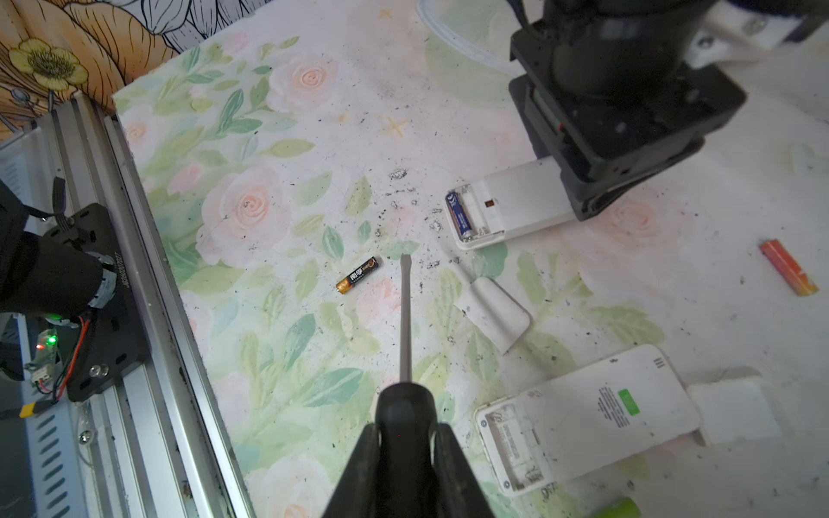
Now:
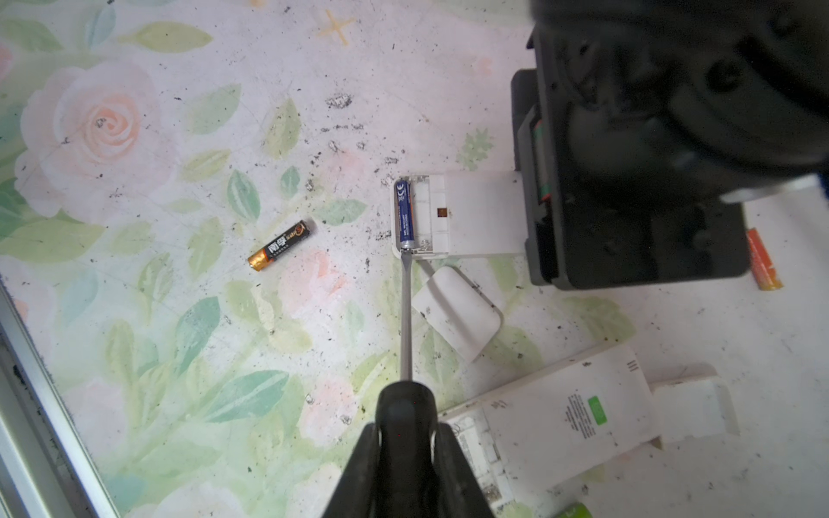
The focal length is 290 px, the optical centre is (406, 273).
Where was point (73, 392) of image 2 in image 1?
[218, 381]
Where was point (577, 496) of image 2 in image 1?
[623, 491]
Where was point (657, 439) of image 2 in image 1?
[697, 433]
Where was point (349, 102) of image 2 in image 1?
[405, 174]
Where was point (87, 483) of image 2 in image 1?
[222, 449]
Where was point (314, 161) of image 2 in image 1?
[380, 216]
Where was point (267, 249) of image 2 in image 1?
[349, 277]
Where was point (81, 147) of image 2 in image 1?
[234, 220]
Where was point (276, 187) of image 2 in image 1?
[355, 236]
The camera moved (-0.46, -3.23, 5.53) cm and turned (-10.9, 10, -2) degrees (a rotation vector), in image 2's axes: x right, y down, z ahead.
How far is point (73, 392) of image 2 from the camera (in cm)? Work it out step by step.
In image 1: (218, 381)
Lens distortion: small, but non-square pixels can throw off triangulation
Depth ≈ 17.7 cm
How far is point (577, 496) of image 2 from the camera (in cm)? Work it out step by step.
In image 1: (623, 491)
Lens distortion: small, but non-square pixels can throw off triangulation
Depth ≈ 18.3 cm
